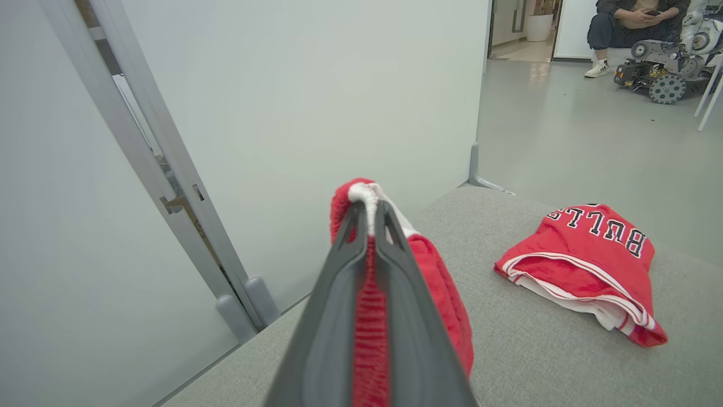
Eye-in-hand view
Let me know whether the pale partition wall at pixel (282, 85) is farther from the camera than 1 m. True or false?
False
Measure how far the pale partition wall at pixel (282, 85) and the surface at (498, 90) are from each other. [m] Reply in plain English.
Roughly 2.78 m.
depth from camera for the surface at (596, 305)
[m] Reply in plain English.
Estimated at 0.33 m.
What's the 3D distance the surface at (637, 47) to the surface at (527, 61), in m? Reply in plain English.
Roughly 1.45 m.
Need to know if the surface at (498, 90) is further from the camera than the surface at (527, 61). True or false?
False
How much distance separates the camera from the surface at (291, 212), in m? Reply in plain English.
Estimated at 0.65 m.
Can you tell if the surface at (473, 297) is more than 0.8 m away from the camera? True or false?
False
